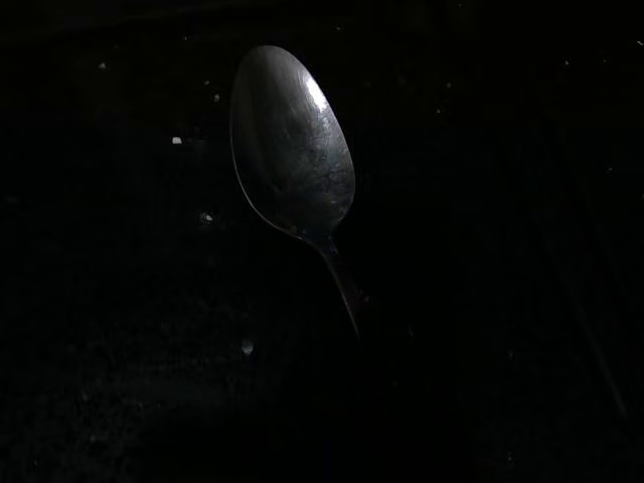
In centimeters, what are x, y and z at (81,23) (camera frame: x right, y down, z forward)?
(-10.2, -9.1, 16.8)

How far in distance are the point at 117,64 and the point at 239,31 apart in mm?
55

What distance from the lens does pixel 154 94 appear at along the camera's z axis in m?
0.162

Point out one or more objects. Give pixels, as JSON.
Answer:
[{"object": "metal spoon", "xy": [293, 150]}]

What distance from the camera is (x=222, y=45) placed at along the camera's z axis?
17.8 centimetres

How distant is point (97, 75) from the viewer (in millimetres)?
160

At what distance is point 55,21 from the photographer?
0.543 ft

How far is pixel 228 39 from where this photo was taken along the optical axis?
18.0cm

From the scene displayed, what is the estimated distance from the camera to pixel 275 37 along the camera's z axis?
18.5 centimetres

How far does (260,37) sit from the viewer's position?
0.184 m

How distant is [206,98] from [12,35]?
0.079m

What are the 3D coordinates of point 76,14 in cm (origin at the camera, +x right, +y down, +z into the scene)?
(-10.5, -9.6, 16.9)

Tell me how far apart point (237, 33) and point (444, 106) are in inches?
3.94

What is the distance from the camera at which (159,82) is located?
6.49 inches

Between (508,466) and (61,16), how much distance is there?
0.243m
